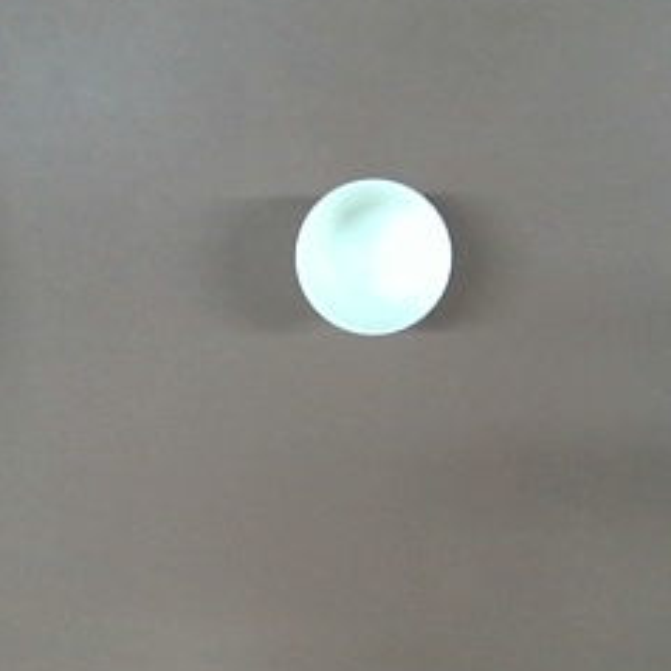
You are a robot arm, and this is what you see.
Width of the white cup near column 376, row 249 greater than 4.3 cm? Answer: Yes
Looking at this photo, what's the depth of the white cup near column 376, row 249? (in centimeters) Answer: It's 57.6 cm away.
